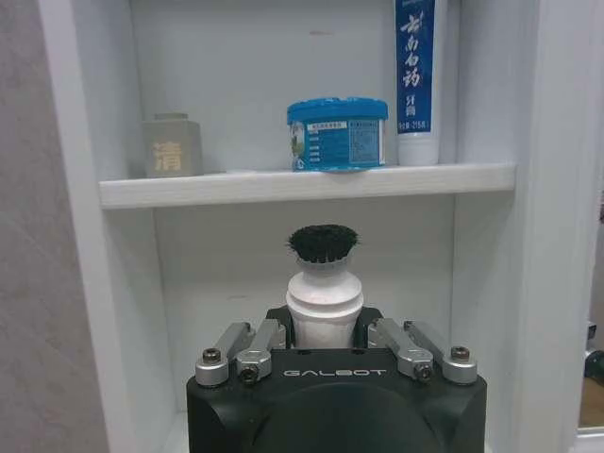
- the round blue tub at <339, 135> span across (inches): 2.3
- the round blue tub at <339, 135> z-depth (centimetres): 22.8
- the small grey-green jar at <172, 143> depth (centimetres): 26.1
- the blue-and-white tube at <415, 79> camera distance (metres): 0.282
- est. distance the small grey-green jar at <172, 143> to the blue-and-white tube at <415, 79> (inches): 7.4
